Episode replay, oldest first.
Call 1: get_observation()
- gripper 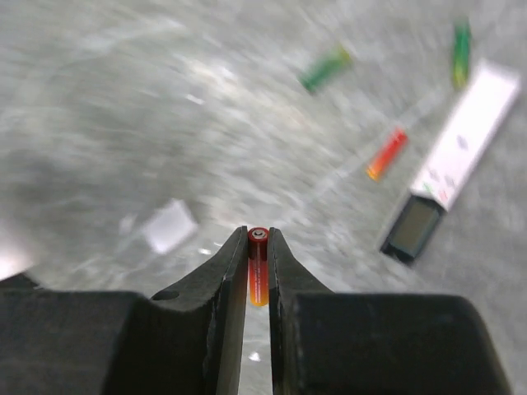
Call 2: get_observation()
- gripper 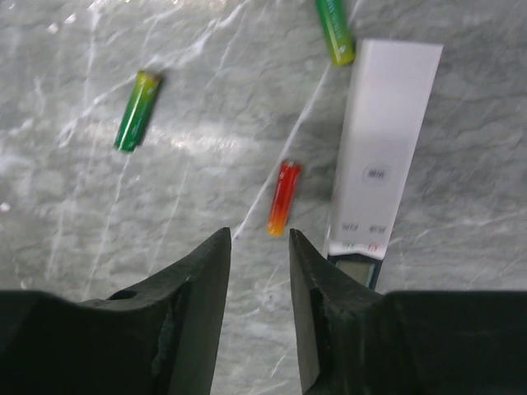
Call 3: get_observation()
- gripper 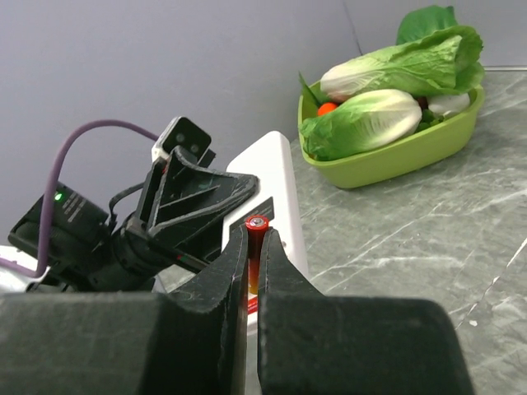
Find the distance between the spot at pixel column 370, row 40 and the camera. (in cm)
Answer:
around 80.4 centimeters
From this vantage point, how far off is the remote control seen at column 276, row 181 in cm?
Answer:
around 19.5 centimeters
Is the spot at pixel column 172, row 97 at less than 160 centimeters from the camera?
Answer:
yep
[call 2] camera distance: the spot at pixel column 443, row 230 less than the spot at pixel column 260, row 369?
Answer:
yep
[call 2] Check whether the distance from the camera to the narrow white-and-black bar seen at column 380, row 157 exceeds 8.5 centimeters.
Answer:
yep
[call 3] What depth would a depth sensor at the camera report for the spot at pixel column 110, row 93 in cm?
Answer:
around 58.4 centimeters
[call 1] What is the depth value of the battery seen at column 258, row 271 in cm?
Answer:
around 14.8 centimeters
